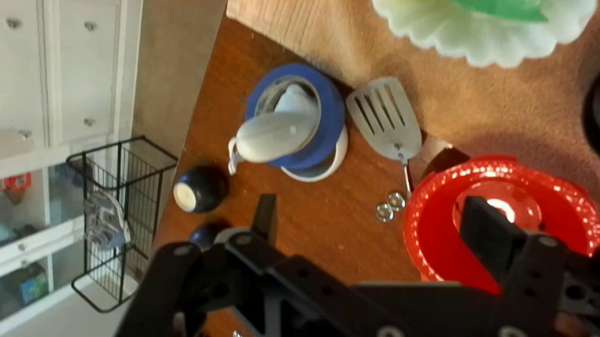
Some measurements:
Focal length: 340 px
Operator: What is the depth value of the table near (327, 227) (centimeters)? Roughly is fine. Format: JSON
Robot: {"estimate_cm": 43}
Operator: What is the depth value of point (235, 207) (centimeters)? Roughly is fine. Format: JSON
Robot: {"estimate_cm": 49}
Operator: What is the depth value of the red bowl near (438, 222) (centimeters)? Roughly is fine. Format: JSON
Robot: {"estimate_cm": 33}
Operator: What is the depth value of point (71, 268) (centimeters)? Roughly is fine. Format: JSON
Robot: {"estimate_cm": 200}
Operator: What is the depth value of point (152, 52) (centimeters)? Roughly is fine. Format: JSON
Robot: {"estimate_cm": 155}
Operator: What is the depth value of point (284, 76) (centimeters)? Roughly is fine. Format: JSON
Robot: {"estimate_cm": 35}
